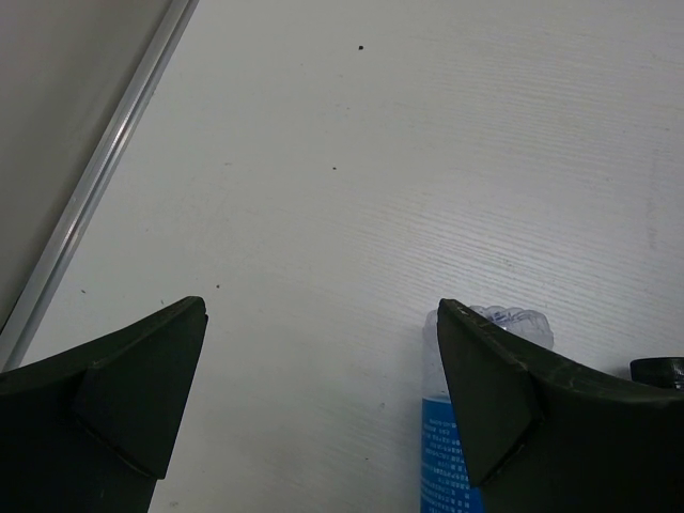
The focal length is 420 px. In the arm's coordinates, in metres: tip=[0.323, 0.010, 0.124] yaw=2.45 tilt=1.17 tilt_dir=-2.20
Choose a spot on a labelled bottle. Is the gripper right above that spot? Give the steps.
Labelled bottle: pixel (447, 492)
Going straight down, the gripper lands at: (356, 340)
Gap right in the image: about 0.045 m
Gap up in the image: about -0.072 m
Image right, in the arm's axes = (cos(yaw), sin(yaw)) = (cos(2.45), sin(2.45)) = (-0.770, 0.638)
Image up, in the arm's axes = (-sin(yaw), cos(yaw)) = (-0.638, -0.770)
Move = gap right * image right + gap up * image up = 0.045 * (-0.770, 0.638) + (-0.072) * (-0.638, -0.770) = (0.011, 0.084) m
Target = tip + move = (0.323, 0.010) + (0.011, 0.084) = (0.334, 0.094) m
Length of the move = sqrt(0.011^2 + 0.084^2) = 0.085 m
Lined up (within 0.02 m)? 0.085 >= 0.02, so no
